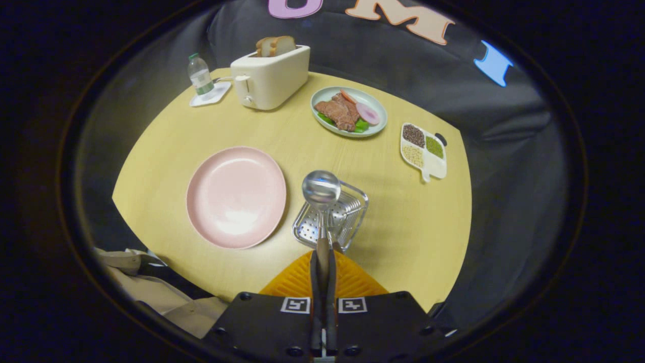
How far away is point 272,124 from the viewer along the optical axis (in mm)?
372

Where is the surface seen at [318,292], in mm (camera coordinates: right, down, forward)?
(-3, 72, 74)

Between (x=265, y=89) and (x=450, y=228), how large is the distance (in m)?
0.591

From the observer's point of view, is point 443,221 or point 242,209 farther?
point 443,221

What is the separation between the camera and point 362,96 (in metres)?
0.430

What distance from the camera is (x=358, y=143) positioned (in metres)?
0.376

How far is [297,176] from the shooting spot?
32.8 cm

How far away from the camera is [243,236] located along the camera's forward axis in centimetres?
25.8

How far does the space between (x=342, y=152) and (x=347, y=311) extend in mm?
341

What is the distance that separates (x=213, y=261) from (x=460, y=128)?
3.089 feet

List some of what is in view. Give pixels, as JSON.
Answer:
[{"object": "spoon", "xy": [321, 202]}]

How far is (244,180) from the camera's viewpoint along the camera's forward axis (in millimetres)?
302

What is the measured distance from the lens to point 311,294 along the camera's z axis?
0.073m

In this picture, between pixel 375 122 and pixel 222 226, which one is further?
pixel 375 122

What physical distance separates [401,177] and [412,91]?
434mm

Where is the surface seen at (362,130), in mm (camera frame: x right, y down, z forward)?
(96, -141, 374)

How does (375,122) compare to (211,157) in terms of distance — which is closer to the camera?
(211,157)

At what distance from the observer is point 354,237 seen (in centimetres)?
29.3
